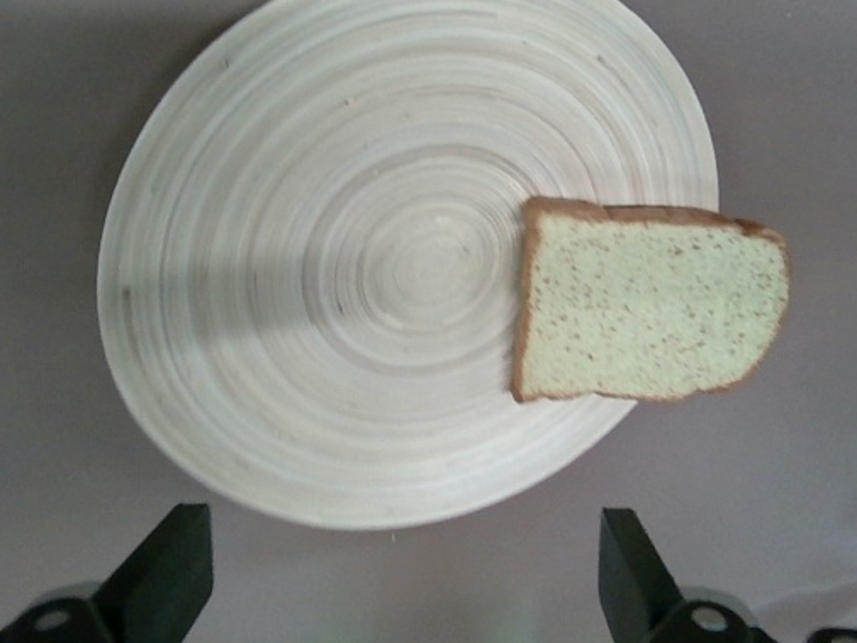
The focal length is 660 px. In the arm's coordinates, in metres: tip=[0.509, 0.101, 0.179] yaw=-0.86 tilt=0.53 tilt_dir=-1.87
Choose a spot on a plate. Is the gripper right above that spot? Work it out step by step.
Plate: pixel (311, 257)
Spot straight below the gripper: (317, 230)
Gap right in the picture: about -0.004 m
Gap up in the picture: about -0.014 m
Picture right, in the arm's axes = (cos(yaw), sin(yaw)) = (cos(-0.86), sin(-0.86)) = (0.652, -0.758)
Picture up, in the arm's axes = (-sin(yaw), cos(yaw)) = (0.758, 0.652)
Move = gap right * picture right + gap up * picture up = -0.004 * (0.652, -0.758) + (-0.014) * (0.758, 0.652) = (-0.013, -0.006) m
Target = tip + move = (0.509, 0.101) + (-0.013, -0.006) = (0.496, 0.095) m
Length of the move = sqrt((-0.013)^2 + (-0.006)^2) = 0.014 m
Lined up (within 0.02 m)? 0.014 < 0.02, so yes
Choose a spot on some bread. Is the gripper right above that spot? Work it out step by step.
Bread: pixel (650, 302)
Spot straight below the gripper: (317, 230)
Gap right in the picture: about 0.162 m
Gap up in the picture: about -0.052 m
Picture right, in the arm's axes = (cos(yaw), sin(yaw)) = (cos(-0.86), sin(-0.86)) = (0.652, -0.758)
Picture up, in the arm's axes = (-sin(yaw), cos(yaw)) = (0.758, 0.652)
Move = gap right * picture right + gap up * picture up = 0.162 * (0.652, -0.758) + (-0.052) * (0.758, 0.652) = (0.066, -0.157) m
Target = tip + move = (0.509, 0.101) + (0.066, -0.157) = (0.575, -0.056) m
Length of the move = sqrt(0.066^2 + (-0.157)^2) = 0.170 m
Lined up (within 0.02 m)? 0.170 >= 0.02, so no
